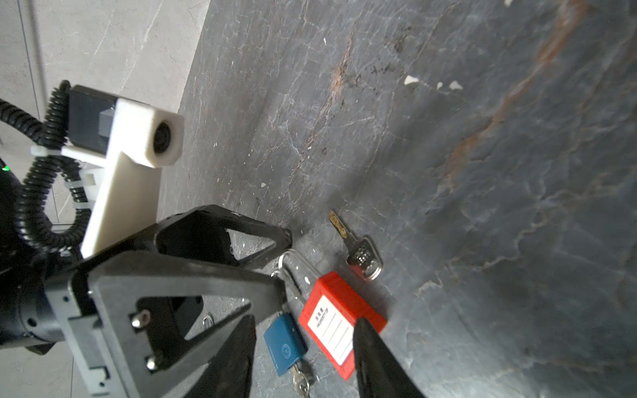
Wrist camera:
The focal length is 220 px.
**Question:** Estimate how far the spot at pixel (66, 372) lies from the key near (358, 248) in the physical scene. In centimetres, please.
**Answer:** Estimated: 89.8 cm.

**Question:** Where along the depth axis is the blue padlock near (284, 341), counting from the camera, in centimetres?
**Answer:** Maybe 18.6 cm.

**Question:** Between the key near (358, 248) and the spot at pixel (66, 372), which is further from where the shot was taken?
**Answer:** The spot at pixel (66, 372), by depth.

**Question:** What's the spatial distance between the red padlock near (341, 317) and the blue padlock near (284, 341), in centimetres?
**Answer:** Somewhere around 7.7 cm.

